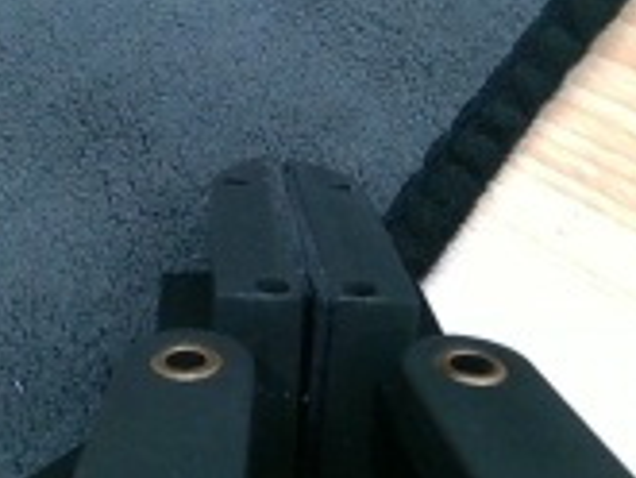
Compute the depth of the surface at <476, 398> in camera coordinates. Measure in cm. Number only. 6.7
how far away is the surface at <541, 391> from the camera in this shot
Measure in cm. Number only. 6.9
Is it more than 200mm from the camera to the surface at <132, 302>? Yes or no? No.
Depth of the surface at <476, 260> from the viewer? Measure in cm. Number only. 11.6
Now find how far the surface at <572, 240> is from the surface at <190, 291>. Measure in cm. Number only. 6.5
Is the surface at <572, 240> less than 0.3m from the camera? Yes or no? Yes.
